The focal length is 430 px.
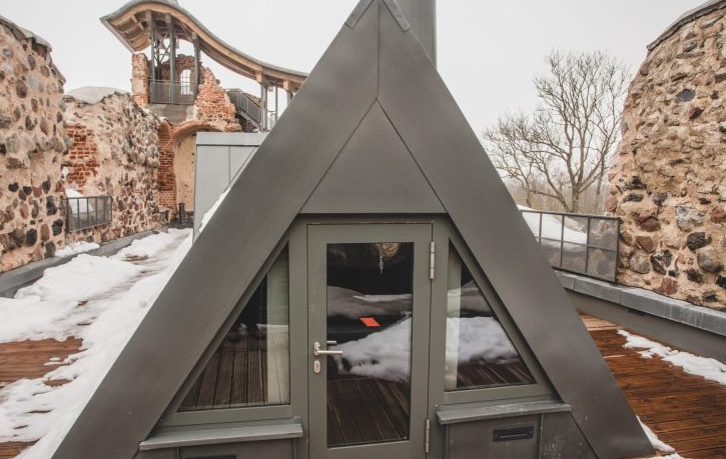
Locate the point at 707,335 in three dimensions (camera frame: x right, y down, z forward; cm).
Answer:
(352, 109, 450)

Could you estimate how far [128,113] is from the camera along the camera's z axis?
10.4m

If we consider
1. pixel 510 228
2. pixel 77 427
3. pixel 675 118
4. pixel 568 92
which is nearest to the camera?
pixel 77 427

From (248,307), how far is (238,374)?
35 cm

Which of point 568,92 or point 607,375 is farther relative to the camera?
point 568,92

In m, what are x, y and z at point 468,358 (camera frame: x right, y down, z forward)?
(0.61, 0.76, 2.53)

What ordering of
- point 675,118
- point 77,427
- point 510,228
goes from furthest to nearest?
point 675,118 → point 510,228 → point 77,427

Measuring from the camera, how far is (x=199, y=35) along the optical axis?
1921cm

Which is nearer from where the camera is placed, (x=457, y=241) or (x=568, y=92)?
(x=457, y=241)

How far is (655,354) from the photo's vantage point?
4607mm

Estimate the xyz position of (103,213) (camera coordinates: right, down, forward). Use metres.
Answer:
(-5.36, -0.33, 8.77)

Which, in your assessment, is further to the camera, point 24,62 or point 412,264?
point 24,62

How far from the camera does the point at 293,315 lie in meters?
2.24

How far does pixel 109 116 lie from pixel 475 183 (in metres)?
9.51

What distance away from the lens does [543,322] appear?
251cm

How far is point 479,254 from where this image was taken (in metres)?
2.42

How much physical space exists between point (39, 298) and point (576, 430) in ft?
20.0

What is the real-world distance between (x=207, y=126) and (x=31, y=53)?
9.94 meters

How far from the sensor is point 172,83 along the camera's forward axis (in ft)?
59.9

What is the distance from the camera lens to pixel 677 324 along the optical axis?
4.82 m

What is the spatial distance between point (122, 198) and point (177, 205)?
478 centimetres

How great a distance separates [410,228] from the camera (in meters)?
2.37

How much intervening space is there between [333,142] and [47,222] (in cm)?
622
